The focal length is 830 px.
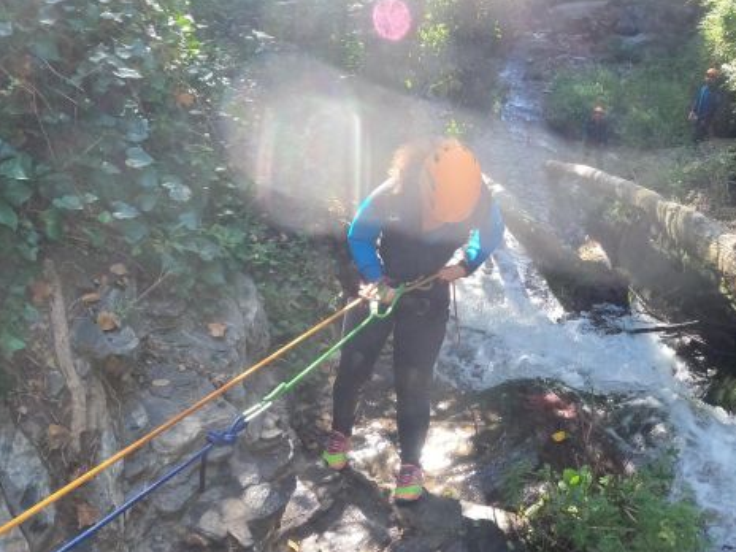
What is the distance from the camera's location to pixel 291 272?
6265mm

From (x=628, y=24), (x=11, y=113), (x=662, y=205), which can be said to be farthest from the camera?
(x=628, y=24)

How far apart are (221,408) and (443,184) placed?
68.0 inches

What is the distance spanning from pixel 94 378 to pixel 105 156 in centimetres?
124

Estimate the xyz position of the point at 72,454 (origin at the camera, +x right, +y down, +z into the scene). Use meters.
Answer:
(-1.28, 0.77, 3.74)

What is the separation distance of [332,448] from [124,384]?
1.42 meters

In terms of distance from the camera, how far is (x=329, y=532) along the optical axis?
5.01 m

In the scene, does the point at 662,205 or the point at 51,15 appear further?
the point at 662,205

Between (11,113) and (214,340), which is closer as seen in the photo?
(11,113)

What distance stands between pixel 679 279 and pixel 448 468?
3802mm

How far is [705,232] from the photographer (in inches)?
298

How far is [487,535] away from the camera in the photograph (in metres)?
5.00

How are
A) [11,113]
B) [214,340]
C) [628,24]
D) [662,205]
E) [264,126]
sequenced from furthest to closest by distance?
[628,24]
[662,205]
[264,126]
[214,340]
[11,113]

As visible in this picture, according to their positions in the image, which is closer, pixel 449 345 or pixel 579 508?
pixel 579 508

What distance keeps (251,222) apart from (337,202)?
125 cm

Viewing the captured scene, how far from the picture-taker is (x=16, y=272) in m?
3.76

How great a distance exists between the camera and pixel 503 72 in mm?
15436

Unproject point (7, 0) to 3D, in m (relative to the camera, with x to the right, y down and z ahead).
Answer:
(-1.87, -1.43, 4.33)

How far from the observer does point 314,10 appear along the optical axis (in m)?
9.14

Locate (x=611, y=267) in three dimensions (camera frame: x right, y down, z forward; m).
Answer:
(2.72, -0.10, 9.07)

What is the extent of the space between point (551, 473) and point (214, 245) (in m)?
2.57

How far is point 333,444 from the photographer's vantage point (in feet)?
17.1

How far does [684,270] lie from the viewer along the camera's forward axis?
8090 millimetres
